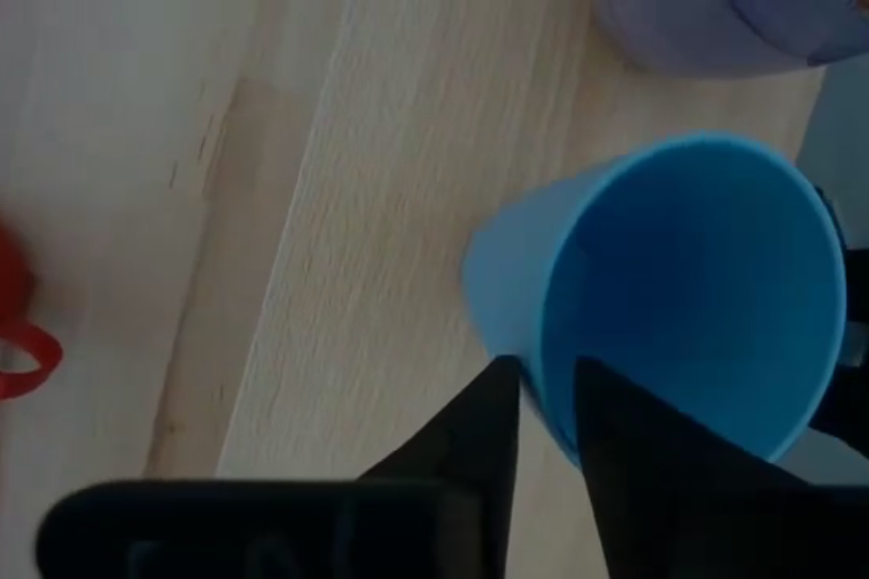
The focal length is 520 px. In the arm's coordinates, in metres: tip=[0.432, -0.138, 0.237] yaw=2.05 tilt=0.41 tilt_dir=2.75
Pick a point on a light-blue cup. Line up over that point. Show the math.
Light-blue cup: at (697, 258)
Going straight down, the gripper lands at: (450, 321)
Gap right in the image ≈ 0.055 m
Gap up in the image ≈ 0.026 m
Image right, in the arm's axes = (cos(yaw), sin(yaw)) = (cos(2.05), sin(2.05)) = (-0.461, 0.887)
Image up, in the arm's axes = (-sin(yaw), cos(yaw)) = (-0.887, -0.461)
Move = gap right · image right + gap up · image up = 0.055 · (-0.461, 0.887) + 0.026 · (-0.887, -0.461) = (-0.048, 0.037) m
Goal = tip + move = (0.432, -0.138) + (-0.048, 0.037) = (0.384, -0.101) m
Length of the move = √((-0.048)² + 0.037²) = 0.061 m
Lined up to begin with (within 0.02 m)? 0.061 ≥ 0.02, so no
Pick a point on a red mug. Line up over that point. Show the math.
Red mug: at (7, 271)
Going straight down, the gripper lands at: (450, 321)
Gap right in the image ≈ -0.202 m
Gap up in the image ≈ 0.017 m
Image right, in the arm's axes = (cos(yaw), sin(yaw)) = (cos(2.05), sin(2.05)) = (-0.461, 0.887)
Image up, in the arm's axes = (-sin(yaw), cos(yaw)) = (-0.887, -0.461)
Move = gap right · image right + gap up · image up = -0.202 · (-0.461, 0.887) + 0.017 · (-0.887, -0.461) = (0.078, -0.187) m
Goal = tip + move = (0.432, -0.138) + (0.078, -0.187) = (0.510, -0.325) m
Length of the move = √(0.078² + (-0.187)²) = 0.203 m
Lined up to begin with (within 0.02 m)? 0.203 ≥ 0.02, so no
